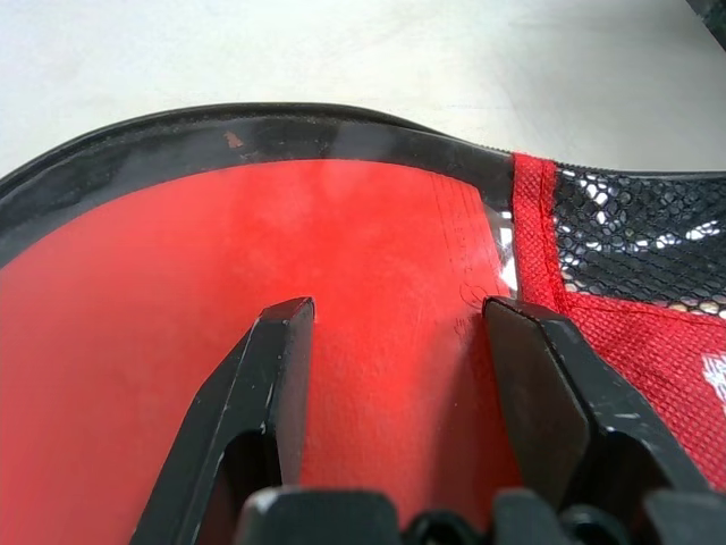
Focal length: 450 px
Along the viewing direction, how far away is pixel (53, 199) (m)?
roughly 0.124 meters
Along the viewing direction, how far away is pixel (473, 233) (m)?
roughly 0.125 meters
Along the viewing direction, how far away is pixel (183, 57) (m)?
roughly 0.194 meters
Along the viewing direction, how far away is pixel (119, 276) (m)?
roughly 0.116 meters
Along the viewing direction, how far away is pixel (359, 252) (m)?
roughly 0.122 meters
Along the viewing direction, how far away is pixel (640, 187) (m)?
roughly 0.125 meters
